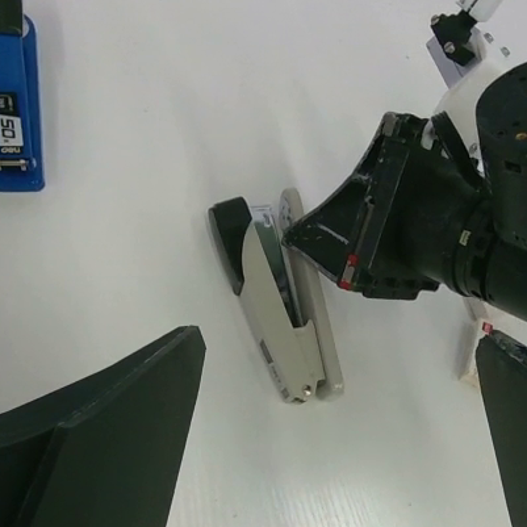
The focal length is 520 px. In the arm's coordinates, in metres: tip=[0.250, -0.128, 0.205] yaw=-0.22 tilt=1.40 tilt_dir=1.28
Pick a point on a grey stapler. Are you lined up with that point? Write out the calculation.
Grey stapler: at (279, 309)
Where the gripper would land, going straight down: (213, 455)
Gap right in the image ≈ 0.028 m
Gap up in the image ≈ 0.089 m
Image right, in the arm's axes = (cos(yaw), sin(yaw)) = (cos(-0.22), sin(-0.22)) = (0.976, -0.218)
Image up, in the arm's axes = (-sin(yaw), cos(yaw)) = (0.218, 0.976)
Move = gap right · image right + gap up · image up = 0.028 · (0.976, -0.218) + 0.089 · (0.218, 0.976) = (0.047, 0.081) m
New position = tip + move = (0.250, -0.128) + (0.047, 0.081) = (0.297, -0.047) m
Distance to move = √(0.047² + 0.081²) = 0.094 m
Lined up (within 0.02 m)? 0.094 ≥ 0.02, so no
